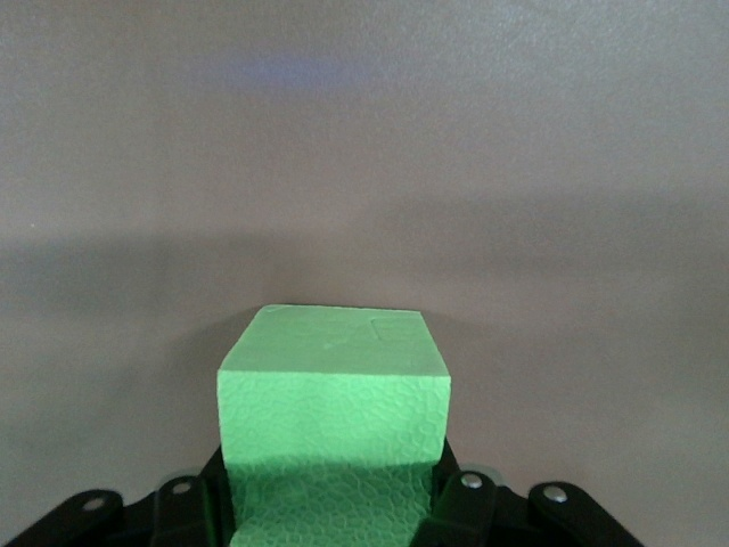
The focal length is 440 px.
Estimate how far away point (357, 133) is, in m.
0.154
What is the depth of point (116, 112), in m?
0.148
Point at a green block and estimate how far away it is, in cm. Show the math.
Location: (333, 393)
Endpoints: (220, 426), (445, 426)
Size in pixels = 445 - 220 = 225 px
True size ≈ 6.1 cm
Depth = focal length * true size / size in pixels = 440 * 6.1 / 225 = 11.9 cm
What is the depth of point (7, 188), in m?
0.154
